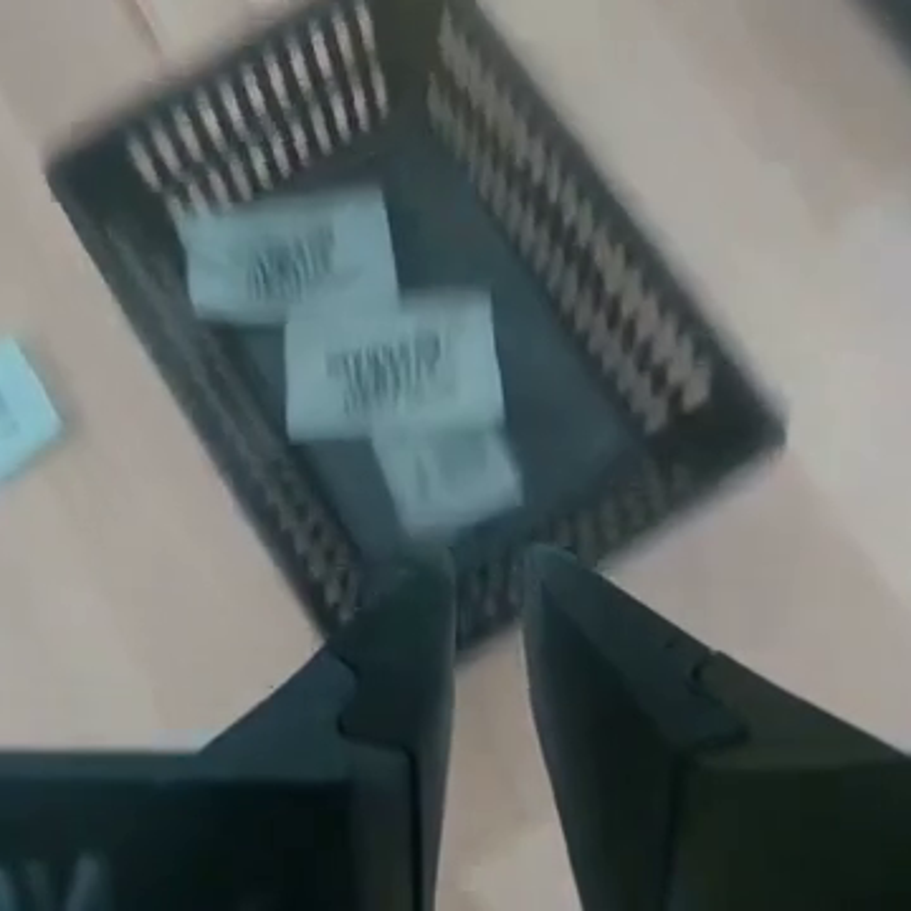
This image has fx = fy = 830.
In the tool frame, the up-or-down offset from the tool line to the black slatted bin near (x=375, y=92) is 0.070 metres up.
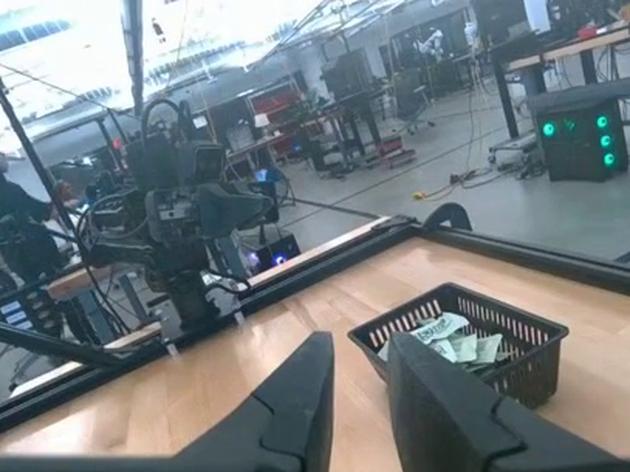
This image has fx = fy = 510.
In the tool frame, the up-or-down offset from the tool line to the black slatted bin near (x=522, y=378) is 0.126 metres down.
